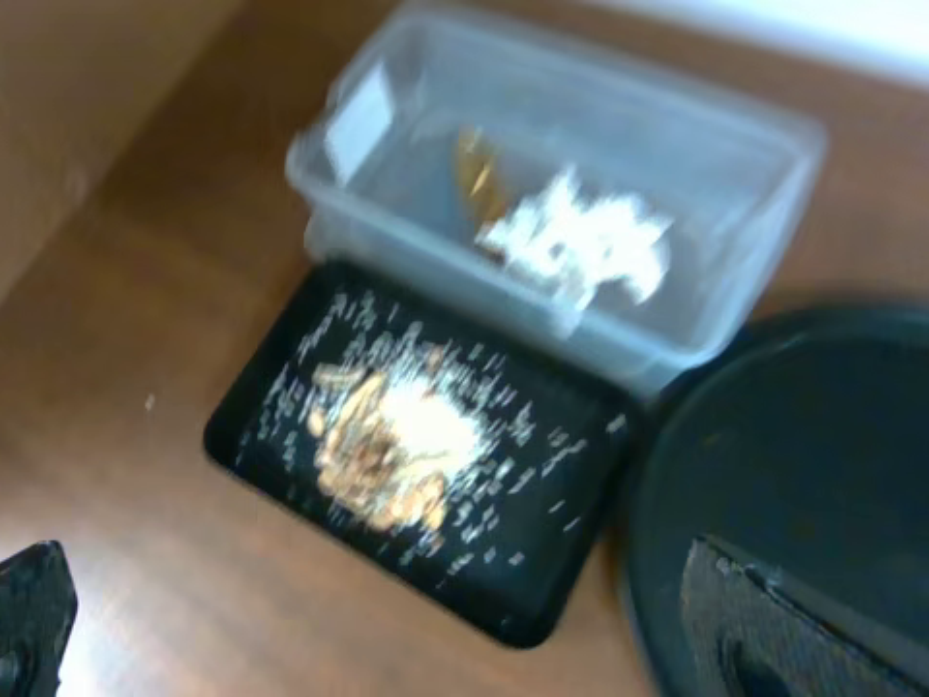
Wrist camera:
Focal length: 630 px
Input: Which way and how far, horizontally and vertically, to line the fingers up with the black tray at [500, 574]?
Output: right by 80 mm, then down by 252 mm
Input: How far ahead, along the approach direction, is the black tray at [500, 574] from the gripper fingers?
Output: 246 mm
